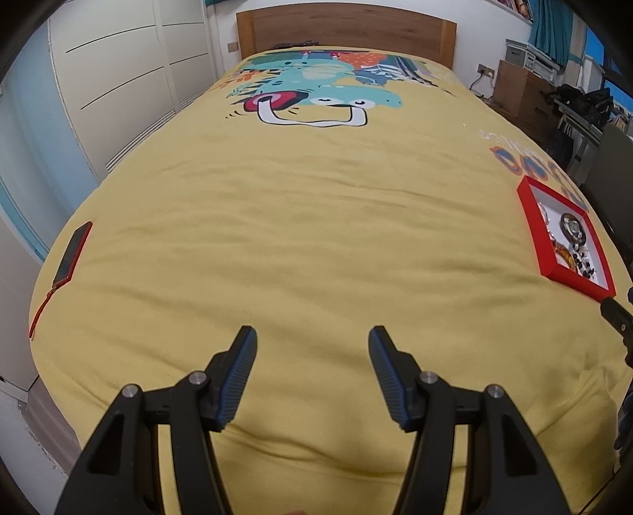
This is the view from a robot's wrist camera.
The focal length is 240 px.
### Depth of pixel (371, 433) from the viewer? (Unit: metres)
Approximately 0.155 metres.

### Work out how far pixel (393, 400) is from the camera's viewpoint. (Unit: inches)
The depth is 3.0 inches.

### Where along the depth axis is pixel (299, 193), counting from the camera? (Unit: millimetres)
Close to 312 millimetres.

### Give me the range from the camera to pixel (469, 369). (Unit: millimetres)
Approximately 170 millimetres.

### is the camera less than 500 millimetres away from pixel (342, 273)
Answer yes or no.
yes

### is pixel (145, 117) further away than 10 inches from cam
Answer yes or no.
yes

